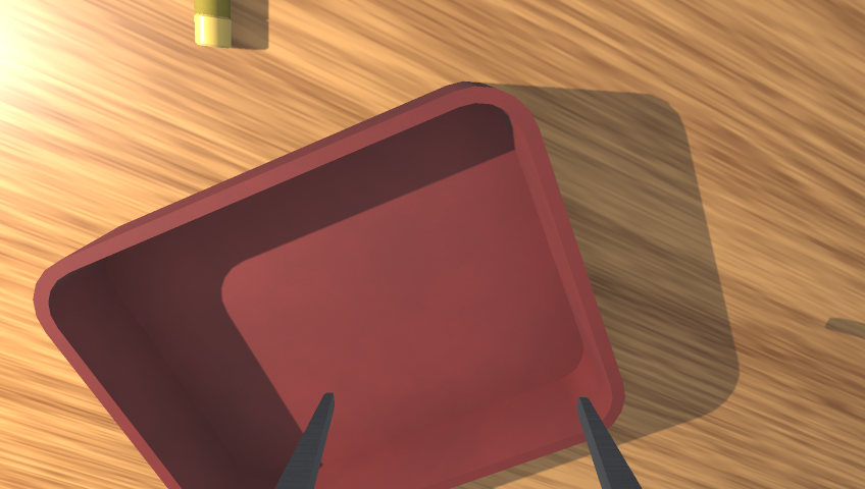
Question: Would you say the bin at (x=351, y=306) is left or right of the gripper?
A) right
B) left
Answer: B

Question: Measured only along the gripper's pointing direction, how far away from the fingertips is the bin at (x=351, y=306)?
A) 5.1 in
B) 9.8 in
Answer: A

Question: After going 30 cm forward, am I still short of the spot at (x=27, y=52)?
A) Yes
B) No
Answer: B

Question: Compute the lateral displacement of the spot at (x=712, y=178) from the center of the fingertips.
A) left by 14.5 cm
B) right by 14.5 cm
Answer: B

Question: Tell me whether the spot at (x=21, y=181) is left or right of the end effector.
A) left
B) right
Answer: A

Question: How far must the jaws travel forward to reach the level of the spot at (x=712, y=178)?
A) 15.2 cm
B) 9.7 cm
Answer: A

